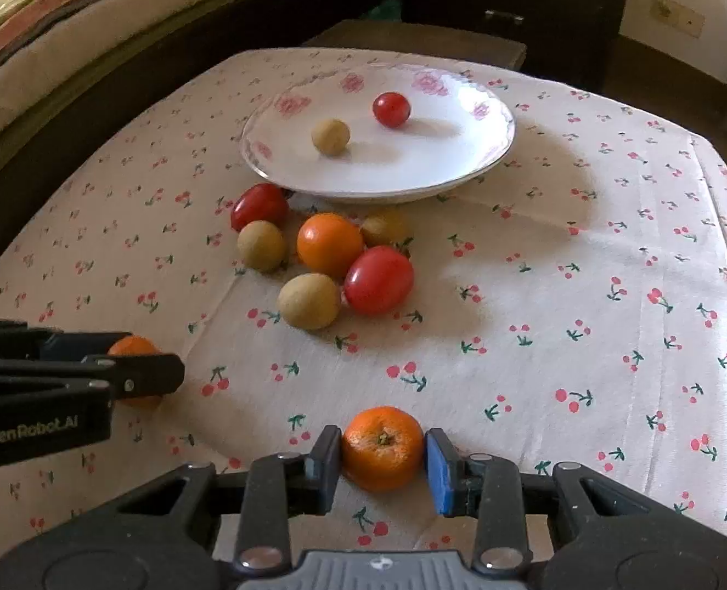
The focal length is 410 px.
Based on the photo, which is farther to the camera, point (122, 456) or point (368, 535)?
point (122, 456)

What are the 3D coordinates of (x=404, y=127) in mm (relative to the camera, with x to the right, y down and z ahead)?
(30, -129, 294)

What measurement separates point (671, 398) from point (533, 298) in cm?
9.3

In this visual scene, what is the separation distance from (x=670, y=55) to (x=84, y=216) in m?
1.514

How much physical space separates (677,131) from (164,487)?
465 millimetres

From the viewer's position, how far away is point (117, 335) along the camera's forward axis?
0.182 meters

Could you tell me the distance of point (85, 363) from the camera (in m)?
0.127

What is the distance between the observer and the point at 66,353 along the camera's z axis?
15.6cm

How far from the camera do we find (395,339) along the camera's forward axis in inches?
7.76

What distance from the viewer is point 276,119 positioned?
288 millimetres

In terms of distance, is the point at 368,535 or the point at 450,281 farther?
the point at 450,281

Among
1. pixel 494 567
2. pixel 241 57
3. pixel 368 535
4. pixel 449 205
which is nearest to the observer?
pixel 494 567

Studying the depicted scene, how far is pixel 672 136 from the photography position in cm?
28.9

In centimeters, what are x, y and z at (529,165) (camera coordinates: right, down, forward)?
(11.8, -9.6, 26.9)

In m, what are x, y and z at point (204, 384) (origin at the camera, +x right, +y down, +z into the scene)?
(-0.080, 0.043, 0.191)

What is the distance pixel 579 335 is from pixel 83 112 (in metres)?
0.486

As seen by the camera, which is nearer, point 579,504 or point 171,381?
point 579,504

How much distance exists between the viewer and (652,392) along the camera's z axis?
0.164 m

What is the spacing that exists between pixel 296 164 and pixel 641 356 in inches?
9.68

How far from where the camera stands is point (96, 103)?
341mm

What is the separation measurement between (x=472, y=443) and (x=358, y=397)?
0.056 meters

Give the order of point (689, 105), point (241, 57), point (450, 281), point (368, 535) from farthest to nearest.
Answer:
point (689, 105) > point (241, 57) > point (450, 281) > point (368, 535)

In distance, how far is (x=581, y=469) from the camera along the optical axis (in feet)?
0.264
